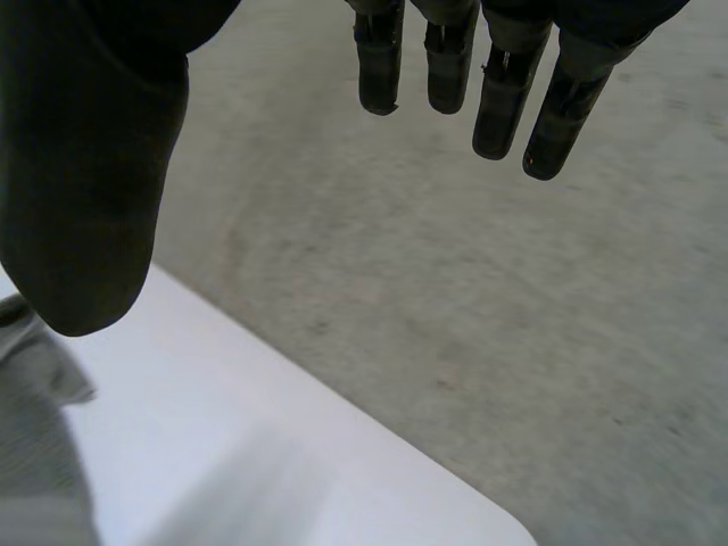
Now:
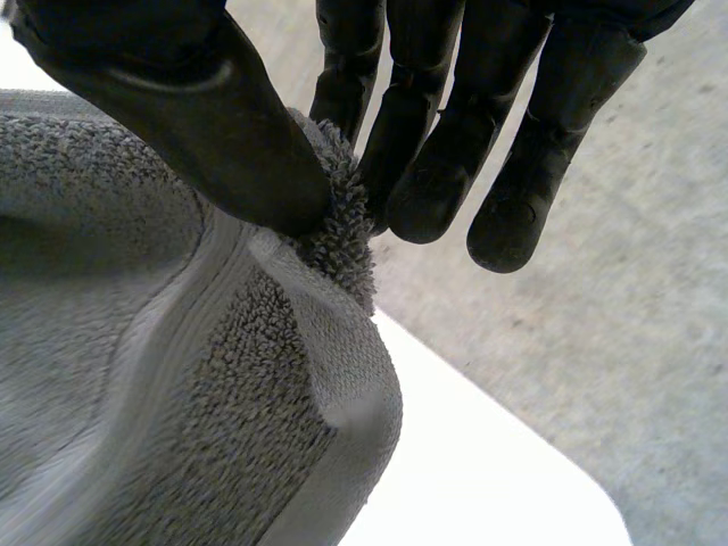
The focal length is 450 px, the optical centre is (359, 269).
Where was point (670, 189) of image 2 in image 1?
[555, 266]
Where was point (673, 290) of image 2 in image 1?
[565, 350]
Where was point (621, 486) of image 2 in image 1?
[538, 519]
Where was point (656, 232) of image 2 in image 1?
[548, 302]
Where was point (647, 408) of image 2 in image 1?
[554, 451]
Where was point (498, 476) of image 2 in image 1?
[430, 532]
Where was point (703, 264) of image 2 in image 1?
[585, 327]
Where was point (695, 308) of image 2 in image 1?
[583, 364]
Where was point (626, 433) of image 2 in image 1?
[538, 474]
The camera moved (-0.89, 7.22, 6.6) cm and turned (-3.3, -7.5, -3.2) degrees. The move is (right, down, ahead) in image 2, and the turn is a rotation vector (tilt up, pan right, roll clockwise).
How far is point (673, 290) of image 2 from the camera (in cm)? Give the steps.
Same point in image 1: (565, 350)
Lens distortion: small
With the camera's turn undone = (565, 350) rotated by (3.3, 7.5, 3.2) degrees = (634, 342)
Parallax in y = 342 − 290 = 52 px
Pixels from centre = 342 − 269 = 73 px
Depth = (focal length × move down − pixels from centre × move ahead) ÷ parallax = (450 × 7.22 − 73 × 6.6) ÷ 52 = (3249 − 481.8) ÷ 52 = 2767.2 ÷ 52 = 53.2 cm
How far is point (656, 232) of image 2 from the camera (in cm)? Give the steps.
Same point in image 1: (548, 302)
Lens distortion: small
With the camera's turn undone = (548, 302) rotated by (3.3, 7.5, 3.2) degrees = (619, 290)
Parallax in y = 290 − 232 = 58 px
Pixels from centre = 290 − 269 = 21 px
Depth = (focal length × move down − pixels from centre × move ahead) ÷ parallax = (450 × 7.22 − 21 × 6.6) ÷ 58 = (3249 − 138.6) ÷ 58 = 3110.4 ÷ 58 = 53.6 cm
